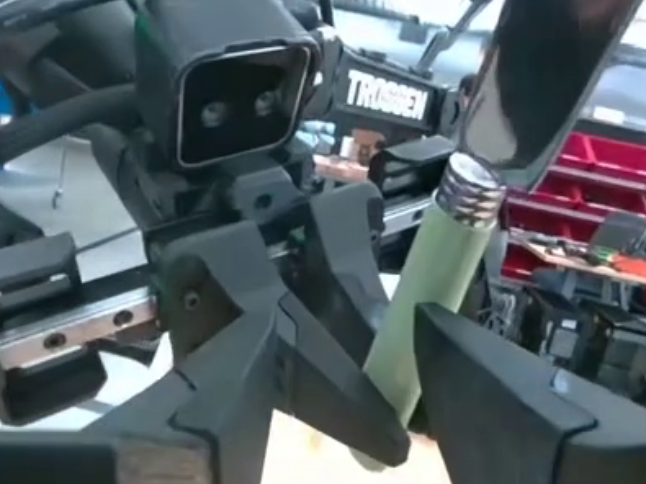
Question: Pixel (260, 198) and pixel (159, 7): which of them is farther from the lens?
Answer: That would be pixel (260, 198).

Question: Farther one, pixel (376, 344) or pixel (630, 95)?
Answer: pixel (630, 95)

Question: whats closer to the camera pixel (224, 102) or pixel (579, 337)
Answer: Should be pixel (224, 102).

Question: Where along the depth axis is pixel (545, 421), counting from the camera?
Answer: The depth is 2.5 inches.

Question: What's the distance between pixel (224, 102) and pixel (260, 198)?
Answer: It's about 1.4 inches.

Question: How far does pixel (159, 7) sit from pixel (545, 421)?
Answer: roughly 5.8 inches

